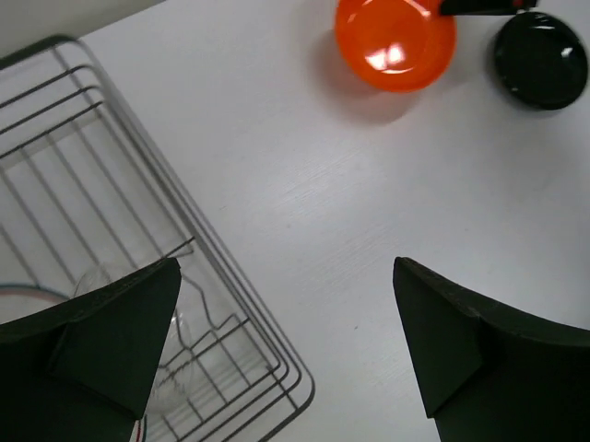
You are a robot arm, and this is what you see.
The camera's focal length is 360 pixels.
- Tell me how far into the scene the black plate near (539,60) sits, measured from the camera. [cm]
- 52 cm
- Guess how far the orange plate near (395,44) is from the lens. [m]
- 0.45 m
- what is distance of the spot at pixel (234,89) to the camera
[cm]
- 45 cm
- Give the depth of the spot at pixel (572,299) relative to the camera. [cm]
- 48 cm
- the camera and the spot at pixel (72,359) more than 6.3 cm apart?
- yep
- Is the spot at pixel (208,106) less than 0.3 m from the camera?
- nope
